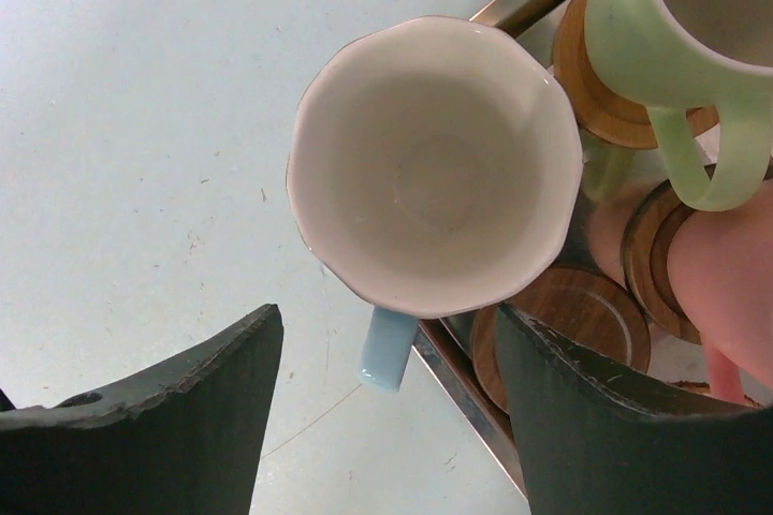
Q: Scanning the camera image from right to left, does the light green cup @ (684, 54) show up earlier than the gripper?
A: yes
Q: Which way should the camera pan to push the dark brown coaster @ (573, 299) out of the frame as quickly as possible: left or right?
A: left
Q: For a loop over y counting up from 0 in top-left-origin pixel coordinates, which is reached first, the light green cup @ (684, 54) or the pink cup @ (754, 262)?
A: the light green cup
